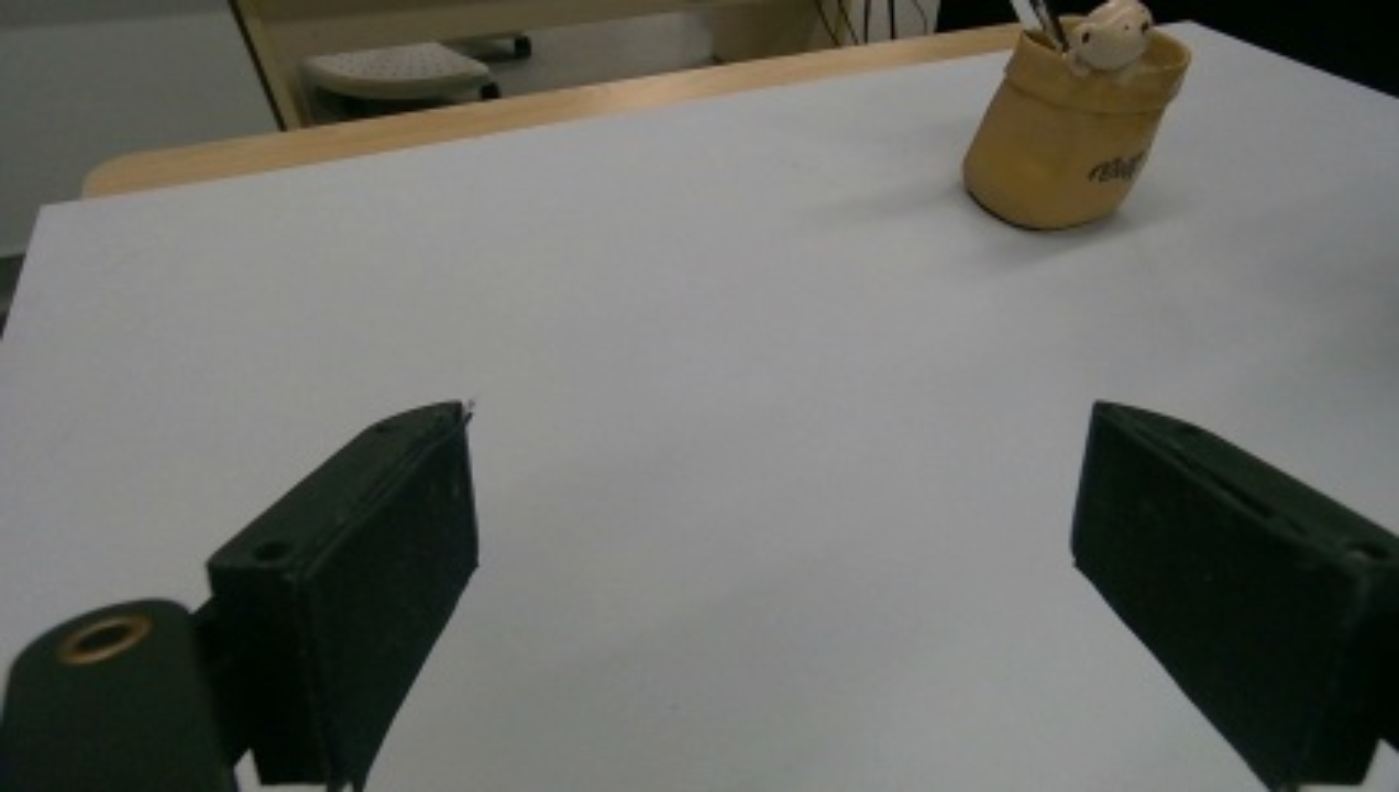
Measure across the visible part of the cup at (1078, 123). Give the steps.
Real size: about 7.7 cm
Edges: (998, 85), (1147, 156)
Size in the image = sqrt((1147 - 998)^2 + (156 - 85)^2) = 165 px
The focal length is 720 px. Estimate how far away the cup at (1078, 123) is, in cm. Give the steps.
Depth = focal length * real size / size in the image = 720 * 7.7 / 165 = 33.6 cm
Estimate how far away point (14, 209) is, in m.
1.120
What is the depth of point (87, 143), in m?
1.120
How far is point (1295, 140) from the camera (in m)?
0.439
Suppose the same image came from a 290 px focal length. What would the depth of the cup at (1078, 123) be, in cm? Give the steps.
Depth = focal length * real size / size in the image = 290 * 7.7 / 165 = 13.5 cm
